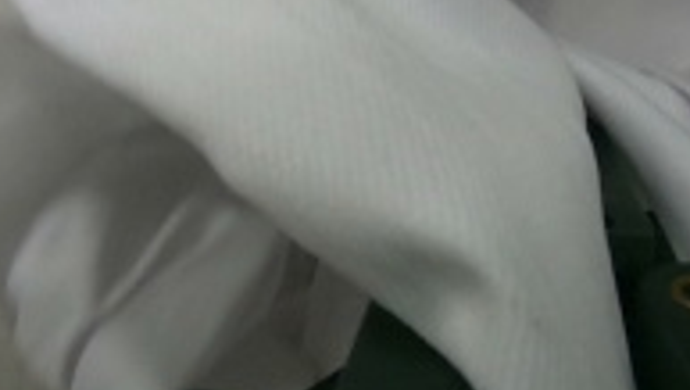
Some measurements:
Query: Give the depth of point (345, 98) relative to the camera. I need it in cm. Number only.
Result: 7.1
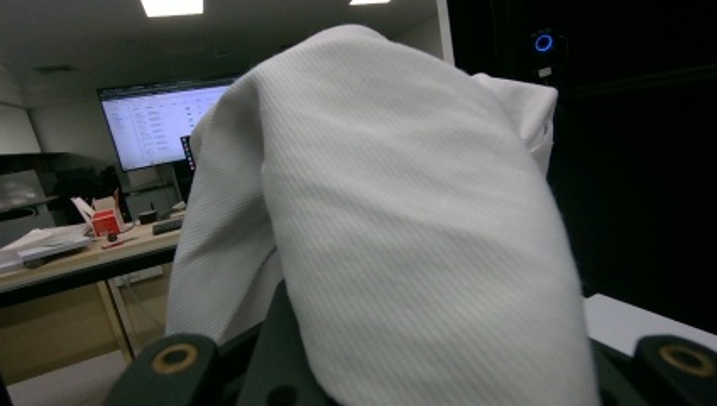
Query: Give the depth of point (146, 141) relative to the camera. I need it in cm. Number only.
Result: 342.8
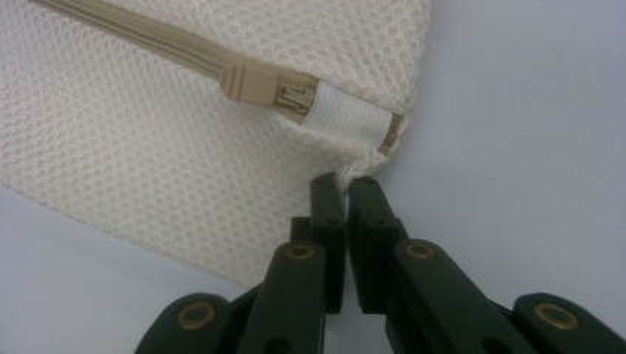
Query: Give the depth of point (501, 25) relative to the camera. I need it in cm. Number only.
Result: 12.2
